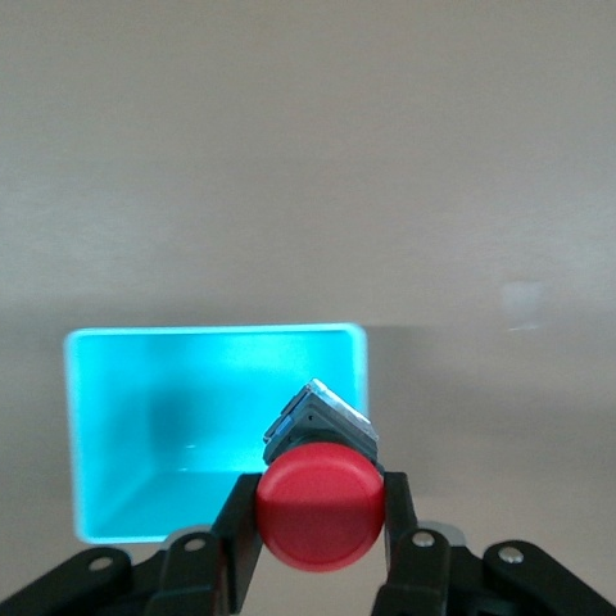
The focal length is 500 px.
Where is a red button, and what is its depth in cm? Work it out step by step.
Pixel: (320, 497)
Opposite edges: (320, 443), (320, 570)
Span in the image = 570 − 443 = 127 px
Actual span ≈ 3.8 cm
Depth = focal length × actual span ÷ span in the image = 500 × 3.8 ÷ 127 = 15.0 cm
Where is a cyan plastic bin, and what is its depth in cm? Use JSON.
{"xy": [175, 404], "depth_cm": 32.2}
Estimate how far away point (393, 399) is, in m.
0.32
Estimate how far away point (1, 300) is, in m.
0.31
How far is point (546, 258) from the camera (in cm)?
31.4
